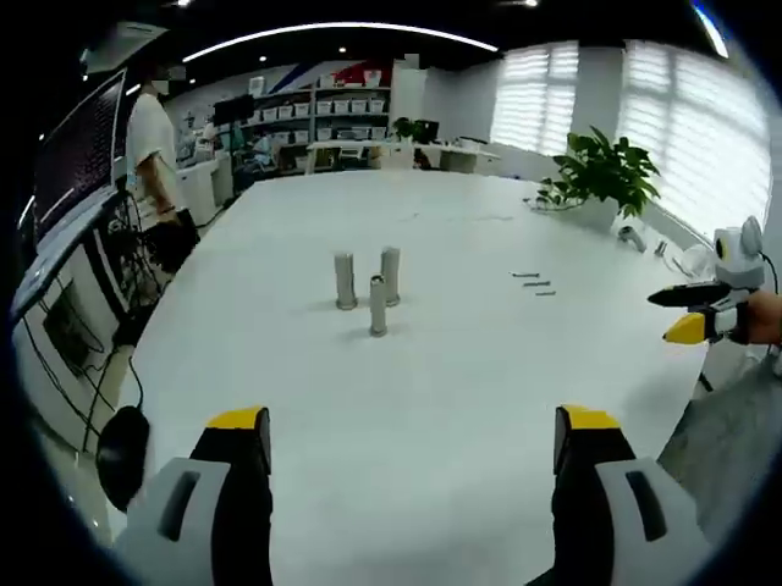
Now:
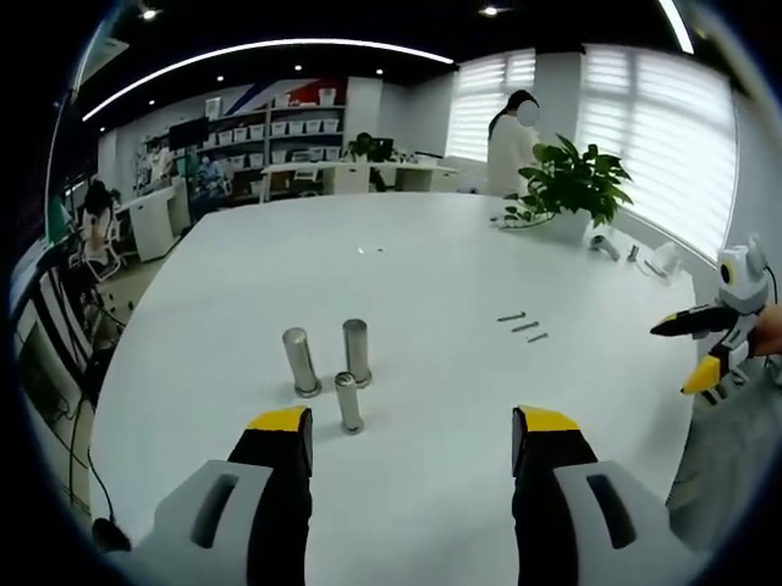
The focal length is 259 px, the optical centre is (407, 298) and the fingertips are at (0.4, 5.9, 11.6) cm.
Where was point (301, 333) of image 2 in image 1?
[348, 253]
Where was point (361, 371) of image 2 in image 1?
[391, 292]
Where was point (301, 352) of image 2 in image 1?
[347, 270]
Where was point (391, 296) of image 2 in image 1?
[423, 251]
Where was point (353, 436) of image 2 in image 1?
[378, 339]
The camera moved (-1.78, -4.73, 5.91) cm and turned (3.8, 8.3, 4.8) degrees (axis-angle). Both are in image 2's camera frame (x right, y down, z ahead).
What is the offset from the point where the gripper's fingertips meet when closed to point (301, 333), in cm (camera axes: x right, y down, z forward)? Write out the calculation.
In image 1: (348, 253)
Lens distortion: too large to triangulate
Depth ≈ 18.3 cm
Right of the camera ≈ -8.1 cm
Down from the camera ≈ 2.7 cm
From the fingertips = (right, down, depth) - fingertips = (-8.1, 2.7, 18.3) - (0.4, 5.9, 11.6) = (-8.5, -3.2, 6.7) cm
If I closed now, would that point be between the fingertips? no
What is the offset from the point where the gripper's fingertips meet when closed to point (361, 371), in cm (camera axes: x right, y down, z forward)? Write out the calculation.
In image 1: (391, 292)
Lens distortion: small
Without the rotation = (391, 292) rotated by (-3.8, -8.3, -4.8) degrees = (353, 312)
Parallax in y = 312 - 371 = -59 px
Pixels from centre = 312 - 298 = 14 px
Depth = (focal length · move down - pixels from centre · move ahead) / parallax = (259 · (-4.73) - 14 · 5.91) / (-59) = (-1225.07 - 82.74) / (-59) = -1307.81 / (-59) = 22.2 cm
Right of the camera ≈ -4.2 cm
Down from the camera ≈ 6.6 cm
From the fingertips = (right, down, depth) - fingertips = (-4.2, 6.6, 22.2) - (0.4, 5.9, 11.6) = (-4.6, 0.7, 10.6) cm
If I closed now, would that point be between the fingertips? no
